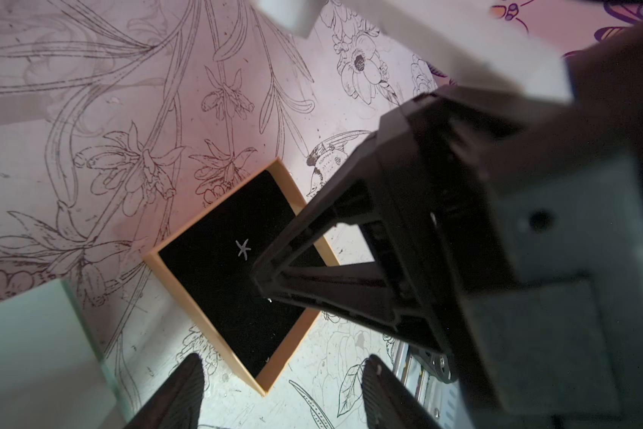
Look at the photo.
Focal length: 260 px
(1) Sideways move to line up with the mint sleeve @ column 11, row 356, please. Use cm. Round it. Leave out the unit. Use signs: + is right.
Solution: -8
